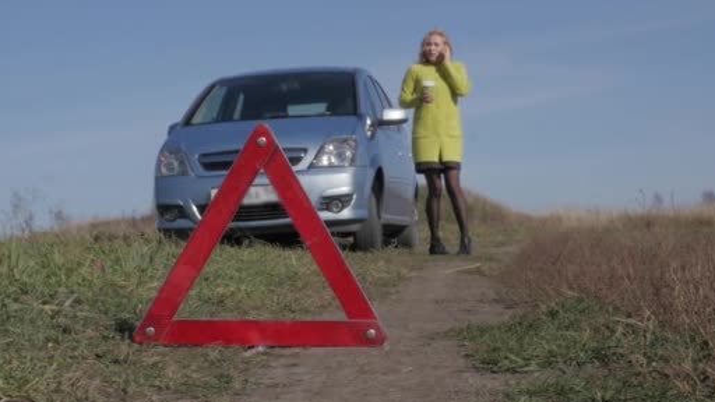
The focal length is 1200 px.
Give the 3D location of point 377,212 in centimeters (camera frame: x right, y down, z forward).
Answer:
(19, 11, 1122)

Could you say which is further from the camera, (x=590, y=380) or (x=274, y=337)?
(x=274, y=337)

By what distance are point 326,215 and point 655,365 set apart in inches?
255

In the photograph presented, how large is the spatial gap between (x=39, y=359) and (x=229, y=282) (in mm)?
2649

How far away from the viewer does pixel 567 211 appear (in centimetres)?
2081

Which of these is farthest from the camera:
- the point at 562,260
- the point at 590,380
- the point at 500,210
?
the point at 500,210

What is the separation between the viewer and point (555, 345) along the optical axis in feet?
15.4

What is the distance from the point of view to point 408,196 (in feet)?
42.6

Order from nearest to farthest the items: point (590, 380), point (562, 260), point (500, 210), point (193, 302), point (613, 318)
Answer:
point (590, 380) < point (613, 318) < point (193, 302) < point (562, 260) < point (500, 210)

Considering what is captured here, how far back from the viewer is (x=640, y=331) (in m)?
4.72

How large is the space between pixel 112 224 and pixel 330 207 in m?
6.06

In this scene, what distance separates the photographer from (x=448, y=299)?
24.1 ft

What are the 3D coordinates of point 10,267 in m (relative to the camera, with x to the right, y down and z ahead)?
(-1.72, 0.33, 5.93)

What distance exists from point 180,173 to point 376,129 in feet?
6.28

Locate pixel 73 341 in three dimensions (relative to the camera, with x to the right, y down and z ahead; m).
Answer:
(-1.18, 0.58, 4.97)

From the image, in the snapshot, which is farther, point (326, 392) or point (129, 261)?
point (129, 261)

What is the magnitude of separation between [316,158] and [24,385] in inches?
253

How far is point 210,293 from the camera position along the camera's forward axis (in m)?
6.68

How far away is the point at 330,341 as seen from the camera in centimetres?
515

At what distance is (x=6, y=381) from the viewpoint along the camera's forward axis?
13.3ft

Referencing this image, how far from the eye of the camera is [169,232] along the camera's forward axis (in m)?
10.5

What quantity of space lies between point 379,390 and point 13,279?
2242 millimetres

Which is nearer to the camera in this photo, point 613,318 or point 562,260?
point 613,318
